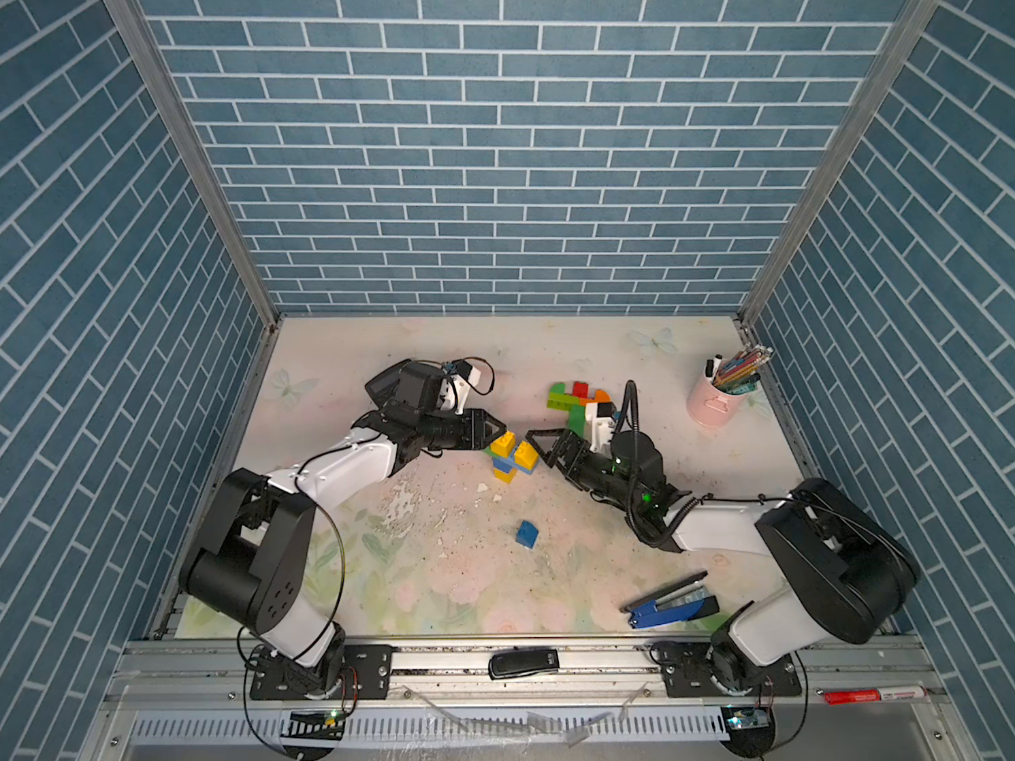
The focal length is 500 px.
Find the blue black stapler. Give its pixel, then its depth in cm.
(672, 605), 80.1 cm
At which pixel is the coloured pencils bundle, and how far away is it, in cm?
(738, 375), 96.6 cm
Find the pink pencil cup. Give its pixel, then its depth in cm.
(713, 406), 98.3 cm
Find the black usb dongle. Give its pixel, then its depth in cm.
(532, 659), 73.6 cm
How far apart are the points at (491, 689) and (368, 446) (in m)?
0.431
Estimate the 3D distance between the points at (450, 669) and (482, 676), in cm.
5.0
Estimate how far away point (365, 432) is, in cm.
64.2
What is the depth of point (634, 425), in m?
0.663
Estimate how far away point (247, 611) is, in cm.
44.3
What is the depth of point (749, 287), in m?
1.216
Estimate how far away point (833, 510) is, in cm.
49.5
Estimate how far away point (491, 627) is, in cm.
80.0
